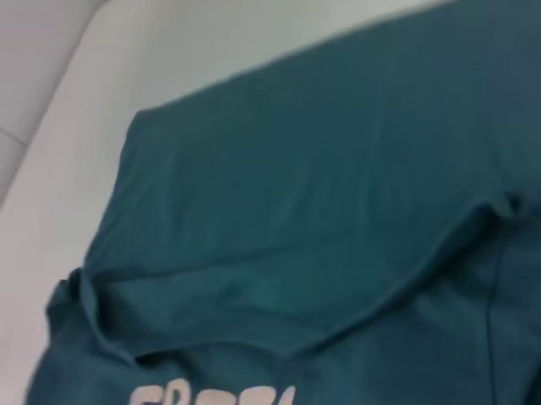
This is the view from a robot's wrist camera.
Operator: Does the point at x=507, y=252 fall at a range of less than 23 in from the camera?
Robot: yes
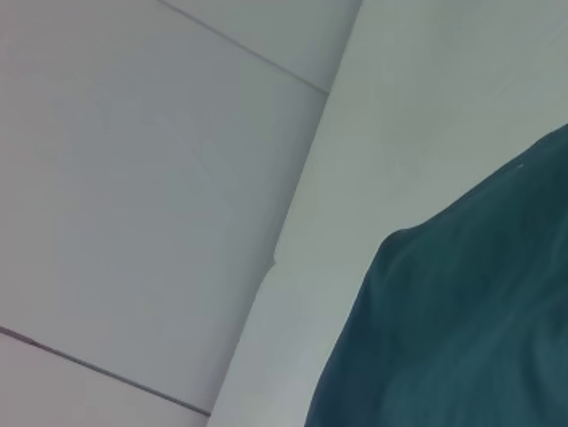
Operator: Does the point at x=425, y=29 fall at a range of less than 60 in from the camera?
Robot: yes
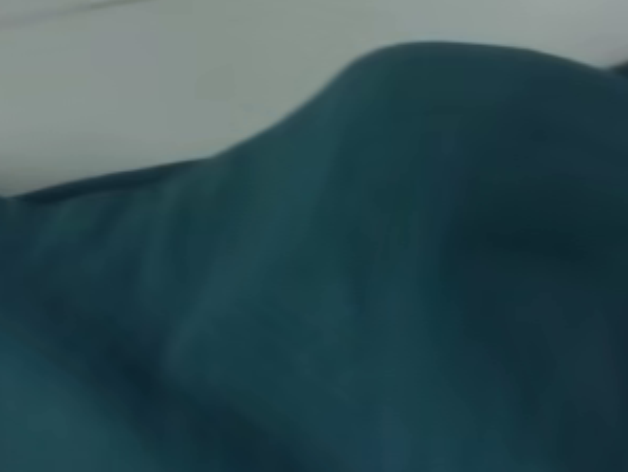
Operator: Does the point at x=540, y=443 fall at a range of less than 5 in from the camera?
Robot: no
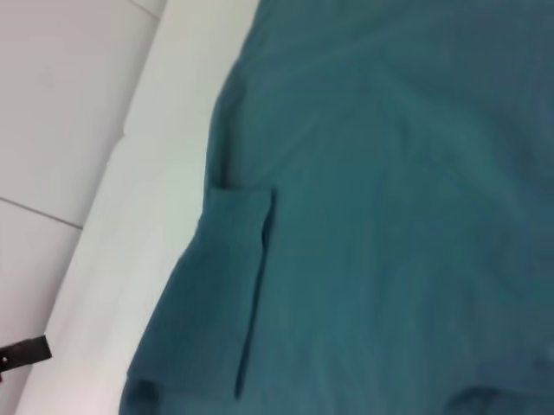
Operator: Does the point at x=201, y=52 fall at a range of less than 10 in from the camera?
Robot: no
